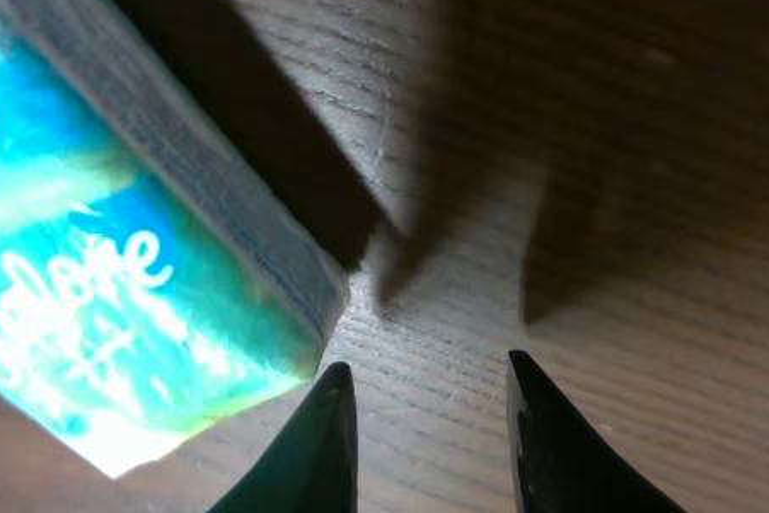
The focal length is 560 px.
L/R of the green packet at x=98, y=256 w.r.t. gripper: left
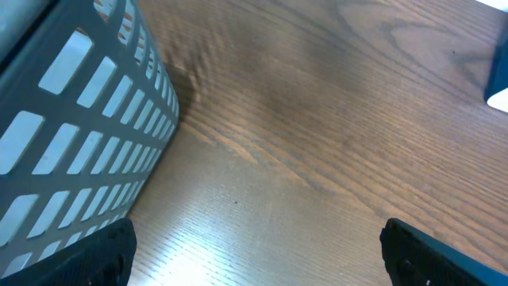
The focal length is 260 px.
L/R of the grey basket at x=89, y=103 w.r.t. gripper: left
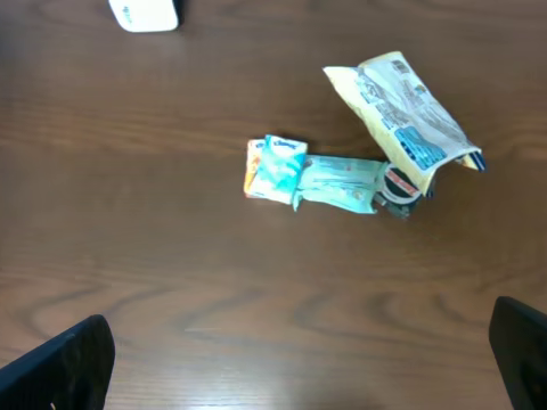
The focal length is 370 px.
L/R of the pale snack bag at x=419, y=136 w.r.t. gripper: right
